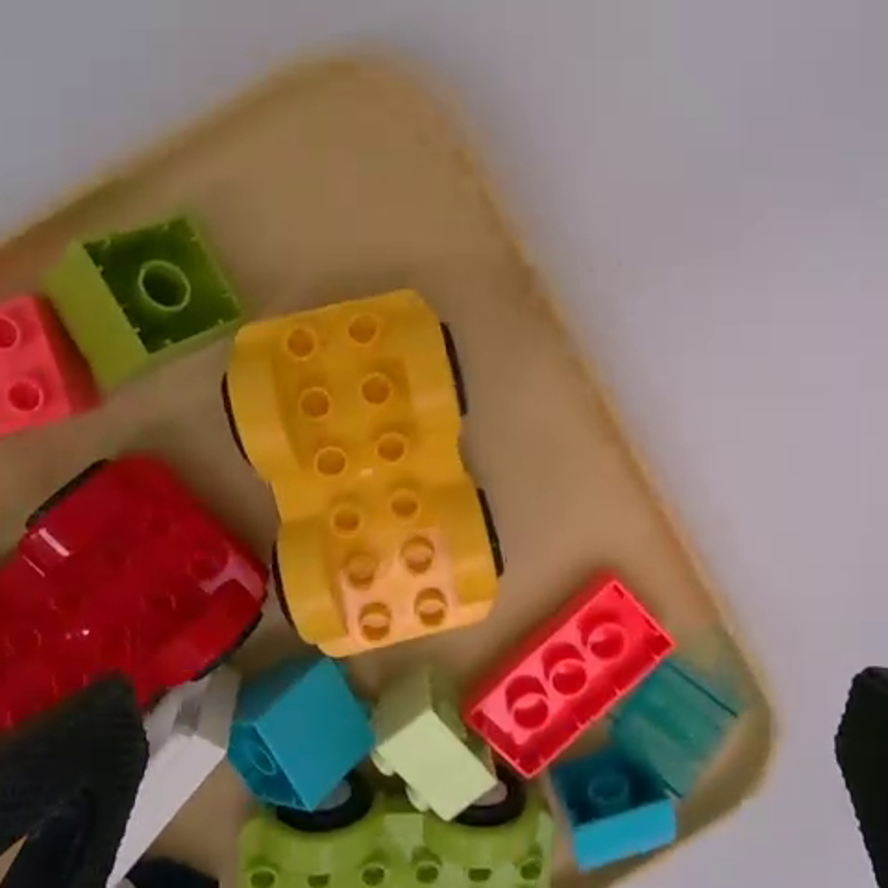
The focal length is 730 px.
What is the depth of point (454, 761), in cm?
20.7
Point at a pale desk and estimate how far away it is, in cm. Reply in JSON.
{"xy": [866, 370], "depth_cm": 24.0}
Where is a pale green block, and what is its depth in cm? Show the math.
Pixel: (433, 739)
Endpoints: (388, 690), (469, 802)
Size in pixels = sqrt((469 - 388)^2 + (802 - 690)^2) = 138 px
Physical size: about 4.1 cm
Depth = focal length * physical size / size in pixels = 730 * 4.1 / 138 = 21.7 cm
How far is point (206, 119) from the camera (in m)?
0.194
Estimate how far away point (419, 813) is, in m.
0.219
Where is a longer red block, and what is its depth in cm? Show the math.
Pixel: (568, 676)
Endpoints: (490, 745), (643, 605)
Size in pixels = sqrt((643 - 490)^2 + (745 - 605)^2) = 207 px
Physical size: about 6.4 cm
Depth = focal length * physical size / size in pixels = 730 * 6.4 / 207 = 22.6 cm
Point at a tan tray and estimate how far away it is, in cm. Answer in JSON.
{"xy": [346, 167], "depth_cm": 20.2}
